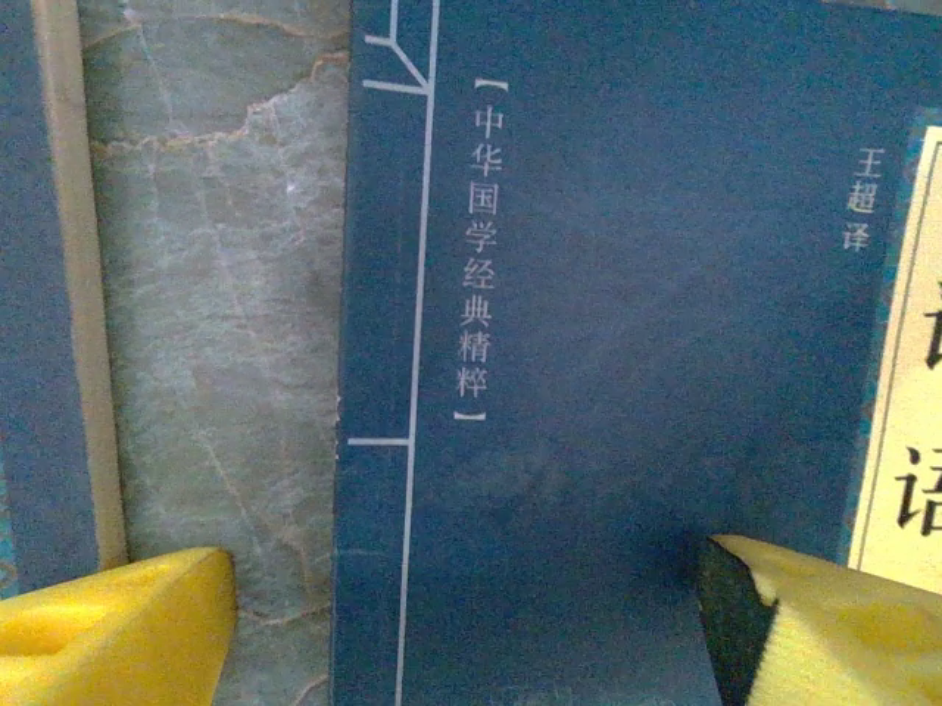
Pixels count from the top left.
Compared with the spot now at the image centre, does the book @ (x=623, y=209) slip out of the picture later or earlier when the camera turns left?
earlier

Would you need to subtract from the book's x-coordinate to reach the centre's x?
yes

